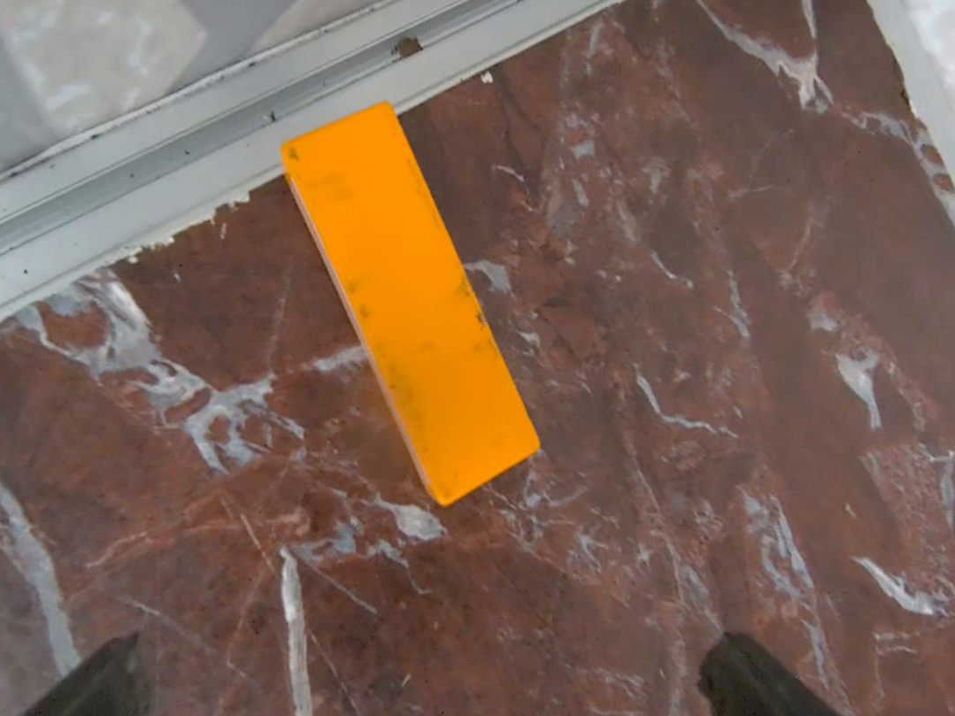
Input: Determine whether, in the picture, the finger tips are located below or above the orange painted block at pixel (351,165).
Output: Below
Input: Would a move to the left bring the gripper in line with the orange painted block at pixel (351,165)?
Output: Yes
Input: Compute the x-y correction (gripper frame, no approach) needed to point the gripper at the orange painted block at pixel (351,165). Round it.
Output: Left: 2 cm, up: 6 cm
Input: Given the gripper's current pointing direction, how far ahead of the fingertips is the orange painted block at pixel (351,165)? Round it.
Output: ~8 cm
